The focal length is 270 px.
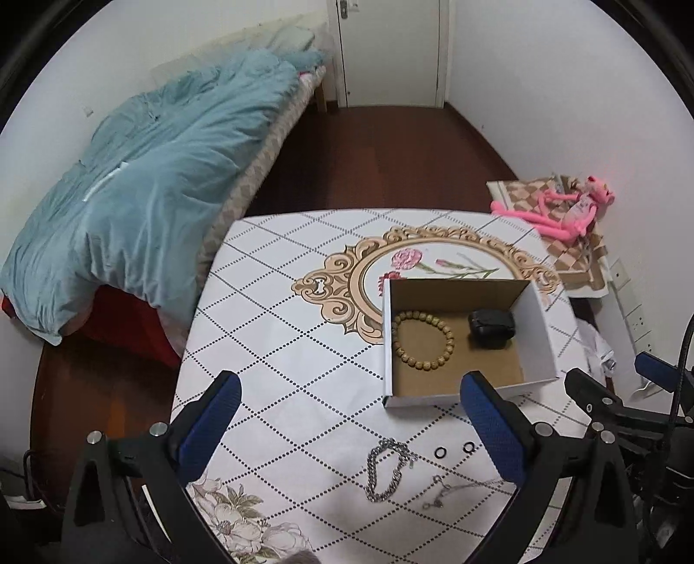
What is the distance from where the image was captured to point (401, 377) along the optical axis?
11.11 inches

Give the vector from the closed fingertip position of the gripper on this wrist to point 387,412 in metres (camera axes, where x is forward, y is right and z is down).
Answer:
(0.134, 0.041, 0.091)

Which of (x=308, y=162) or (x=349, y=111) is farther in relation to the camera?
(x=349, y=111)

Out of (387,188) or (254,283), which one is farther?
(387,188)

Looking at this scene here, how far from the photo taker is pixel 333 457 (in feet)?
0.792

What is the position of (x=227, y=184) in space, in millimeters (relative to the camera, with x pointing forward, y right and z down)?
(469, -249, -226)

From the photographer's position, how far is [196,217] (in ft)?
1.190

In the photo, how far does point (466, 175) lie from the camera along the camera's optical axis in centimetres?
125.2

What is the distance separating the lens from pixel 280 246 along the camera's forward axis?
404mm

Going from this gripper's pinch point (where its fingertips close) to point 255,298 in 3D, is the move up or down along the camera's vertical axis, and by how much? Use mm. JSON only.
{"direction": "up", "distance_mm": 30}

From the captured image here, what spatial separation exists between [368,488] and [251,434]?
0.140 m

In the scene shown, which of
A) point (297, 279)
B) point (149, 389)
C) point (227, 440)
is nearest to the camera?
point (227, 440)

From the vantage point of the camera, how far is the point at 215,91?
0.932 meters

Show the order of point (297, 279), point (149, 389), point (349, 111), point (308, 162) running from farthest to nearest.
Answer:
point (349, 111) → point (308, 162) → point (149, 389) → point (297, 279)

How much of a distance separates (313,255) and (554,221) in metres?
0.833

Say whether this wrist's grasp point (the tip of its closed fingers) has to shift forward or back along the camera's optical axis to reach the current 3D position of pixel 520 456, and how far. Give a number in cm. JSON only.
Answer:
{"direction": "back", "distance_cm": 7.4}

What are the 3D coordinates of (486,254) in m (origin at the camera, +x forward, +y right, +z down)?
(0.369, 0.212, -0.062)

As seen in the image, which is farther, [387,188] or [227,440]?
[387,188]

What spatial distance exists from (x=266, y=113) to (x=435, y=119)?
1.687 metres

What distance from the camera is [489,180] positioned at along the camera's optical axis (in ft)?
4.008

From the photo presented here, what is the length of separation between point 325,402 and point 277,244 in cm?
25.4

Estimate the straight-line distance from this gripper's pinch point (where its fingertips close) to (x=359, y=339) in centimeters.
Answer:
18.4

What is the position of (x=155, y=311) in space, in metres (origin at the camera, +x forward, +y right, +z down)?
(0.368, -0.331, 0.029)

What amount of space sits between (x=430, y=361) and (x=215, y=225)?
0.440 meters

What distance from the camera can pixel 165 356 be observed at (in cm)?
45.8

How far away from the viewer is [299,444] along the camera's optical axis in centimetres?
25.0
